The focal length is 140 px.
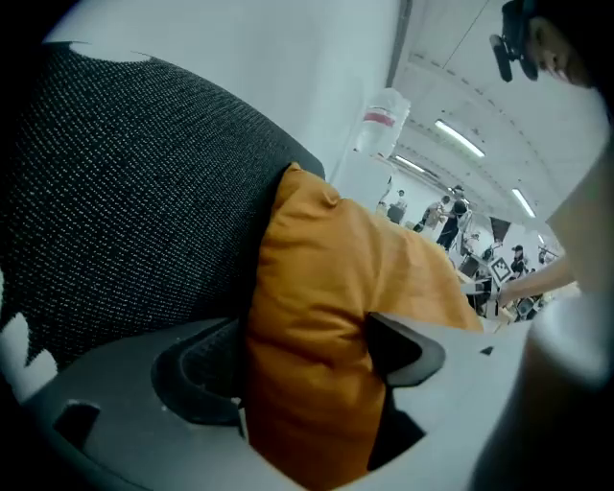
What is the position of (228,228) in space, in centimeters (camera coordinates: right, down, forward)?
(-6.3, -1.2, 10.5)

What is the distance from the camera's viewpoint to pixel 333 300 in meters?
0.089

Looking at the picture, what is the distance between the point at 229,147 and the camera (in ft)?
0.311

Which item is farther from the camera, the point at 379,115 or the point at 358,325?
the point at 379,115

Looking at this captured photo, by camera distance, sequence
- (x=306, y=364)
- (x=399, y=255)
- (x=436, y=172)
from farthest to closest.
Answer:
(x=436, y=172) > (x=399, y=255) > (x=306, y=364)

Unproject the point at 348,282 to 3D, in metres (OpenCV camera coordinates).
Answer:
(0.027, 0.027, 0.097)

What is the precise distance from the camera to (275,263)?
103 millimetres

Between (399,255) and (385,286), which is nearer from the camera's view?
(385,286)

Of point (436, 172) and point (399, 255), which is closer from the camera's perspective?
point (399, 255)

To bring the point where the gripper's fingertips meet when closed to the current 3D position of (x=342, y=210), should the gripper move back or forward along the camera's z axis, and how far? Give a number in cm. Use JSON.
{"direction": "forward", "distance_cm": 2.7}

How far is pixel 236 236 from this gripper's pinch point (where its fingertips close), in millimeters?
91

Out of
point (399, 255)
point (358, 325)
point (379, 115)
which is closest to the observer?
point (358, 325)

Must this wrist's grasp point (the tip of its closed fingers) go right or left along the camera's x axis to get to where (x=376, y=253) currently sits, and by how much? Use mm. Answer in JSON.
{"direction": "right", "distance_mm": 52}

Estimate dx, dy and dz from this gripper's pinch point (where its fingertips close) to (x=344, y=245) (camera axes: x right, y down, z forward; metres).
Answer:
(0.020, -0.052, 0.002)

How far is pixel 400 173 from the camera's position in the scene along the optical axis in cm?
438.5

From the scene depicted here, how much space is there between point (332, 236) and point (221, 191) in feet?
0.306

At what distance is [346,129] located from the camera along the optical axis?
672mm

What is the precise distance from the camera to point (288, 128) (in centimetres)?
25.0

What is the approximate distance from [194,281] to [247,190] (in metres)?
0.088

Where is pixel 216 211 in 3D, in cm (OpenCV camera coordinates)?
(-6.7, -2.4, 9.3)

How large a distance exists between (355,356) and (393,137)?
3.501 ft

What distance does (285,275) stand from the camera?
9.7 cm

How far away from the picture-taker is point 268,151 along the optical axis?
146mm

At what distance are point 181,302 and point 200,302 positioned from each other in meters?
0.014

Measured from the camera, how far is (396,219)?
3.227 m

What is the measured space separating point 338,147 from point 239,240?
789 millimetres

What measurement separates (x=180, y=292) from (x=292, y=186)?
13.5 centimetres
